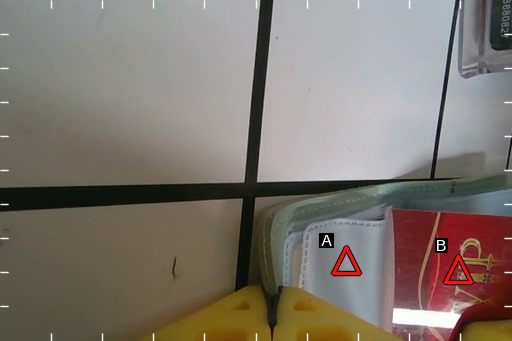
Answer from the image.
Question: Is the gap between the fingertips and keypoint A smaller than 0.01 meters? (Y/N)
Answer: N.

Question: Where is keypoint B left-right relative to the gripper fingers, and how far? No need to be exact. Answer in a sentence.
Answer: The left/right displacement of keypoint B relative to the tool tip is 0.07 meters right.

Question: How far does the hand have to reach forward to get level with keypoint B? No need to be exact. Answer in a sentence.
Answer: Along where the gripper points, the separation between its tips and keypoint B is 0.03 meters.

